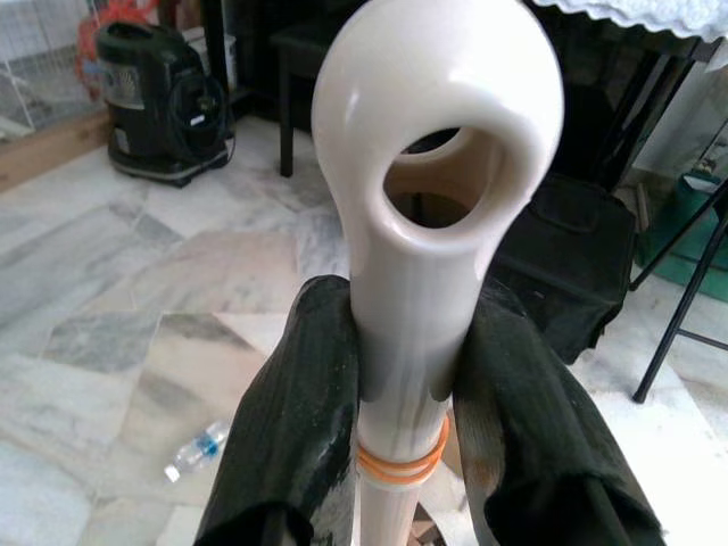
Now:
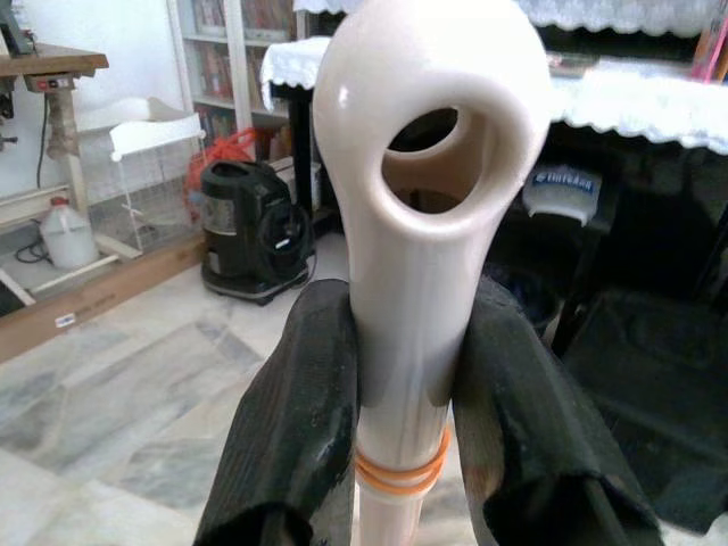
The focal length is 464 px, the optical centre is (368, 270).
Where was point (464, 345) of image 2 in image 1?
on the gripper
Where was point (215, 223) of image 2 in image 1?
[119, 95]
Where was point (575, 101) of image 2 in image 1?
out of view
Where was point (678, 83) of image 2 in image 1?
out of view
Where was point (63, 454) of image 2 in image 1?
out of view
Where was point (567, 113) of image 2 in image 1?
out of view
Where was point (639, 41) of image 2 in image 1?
out of view
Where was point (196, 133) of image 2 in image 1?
out of view
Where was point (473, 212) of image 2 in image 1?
moved
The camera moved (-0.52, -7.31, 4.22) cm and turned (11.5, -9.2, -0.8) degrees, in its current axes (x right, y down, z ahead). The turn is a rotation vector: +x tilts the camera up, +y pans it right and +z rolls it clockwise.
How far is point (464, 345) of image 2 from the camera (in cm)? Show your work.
Match in image 1: it moves with the camera, so can't triangulate
Depth ~ 8.1 cm
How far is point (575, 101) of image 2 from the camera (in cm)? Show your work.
Match in image 1: out of view, so can't triangulate
Depth ~ 101.5 cm
